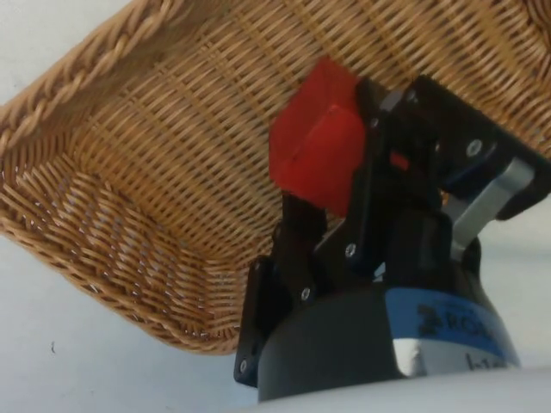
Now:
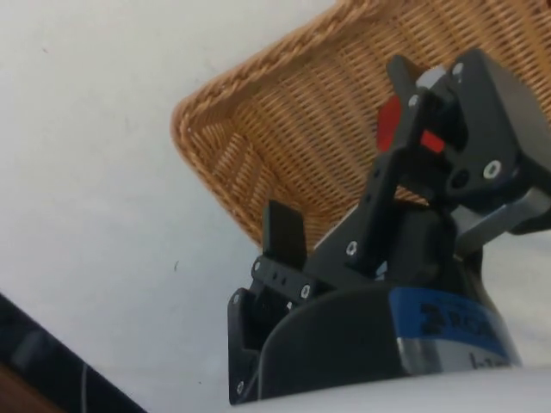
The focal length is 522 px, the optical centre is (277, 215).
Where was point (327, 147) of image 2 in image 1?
[214, 176]
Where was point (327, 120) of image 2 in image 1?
[206, 139]
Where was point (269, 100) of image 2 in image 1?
[117, 121]
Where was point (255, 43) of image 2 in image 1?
[78, 42]
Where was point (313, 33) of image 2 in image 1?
[140, 16]
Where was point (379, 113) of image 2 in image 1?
[274, 122]
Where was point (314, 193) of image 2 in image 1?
[210, 236]
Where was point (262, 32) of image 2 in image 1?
[84, 24]
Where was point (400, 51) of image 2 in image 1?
[289, 32]
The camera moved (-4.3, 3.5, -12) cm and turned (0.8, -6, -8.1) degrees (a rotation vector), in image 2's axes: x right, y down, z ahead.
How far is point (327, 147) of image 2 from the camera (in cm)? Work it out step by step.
In image 1: (214, 176)
Lens distortion: small
Without the rotation = (214, 176) rotated by (-0.8, 6, 8.1) degrees = (274, 179)
Parallax in x = 274 - 327 = -53 px
Pixels from centre = 274 - 277 = -3 px
Depth = (focal length · move right - pixels from centre · move ahead) / parallax = (522 · (-4.3) - (-3) · (-12)) / (-53) = (-2244.6 - 36) / (-53) = -2280.6 / (-53) = 43.0 cm
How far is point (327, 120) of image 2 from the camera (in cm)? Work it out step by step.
In image 1: (206, 139)
Lens distortion: small
Without the rotation = (206, 139) rotated by (-0.8, 6, 8.1) degrees = (272, 142)
Parallax in x = 272 - 327 = -55 px
Pixels from centre = 272 - 277 = -5 px
Depth = (focal length · move right - pixels from centre · move ahead) / parallax = (522 · (-4.3) - (-5) · (-12)) / (-55) = (-2244.6 - 60) / (-55) = -2304.6 / (-55) = 41.9 cm
